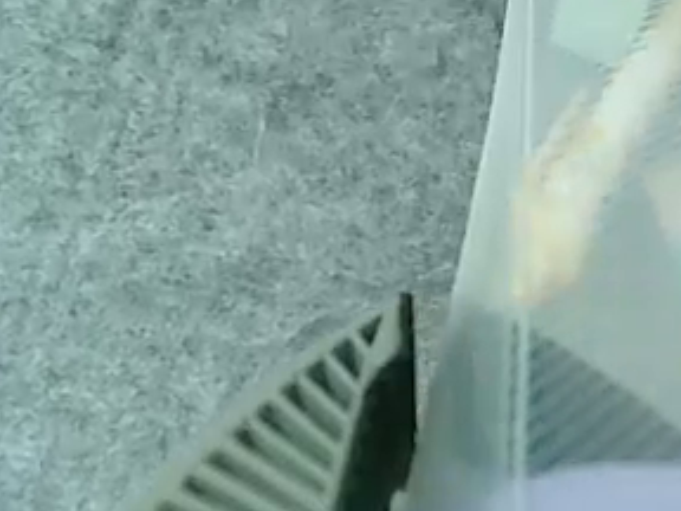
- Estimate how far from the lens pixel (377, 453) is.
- Roughly 4.5 inches
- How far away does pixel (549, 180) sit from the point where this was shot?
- Roughly 9.0 inches
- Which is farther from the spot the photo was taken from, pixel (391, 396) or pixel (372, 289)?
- Pixel (372, 289)
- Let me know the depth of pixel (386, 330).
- Roughly 5.1 inches
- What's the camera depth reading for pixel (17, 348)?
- Roughly 10.3 inches
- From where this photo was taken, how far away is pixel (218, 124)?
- Roughly 9.8 inches
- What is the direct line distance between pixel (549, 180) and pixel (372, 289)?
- Roughly 2.1 inches
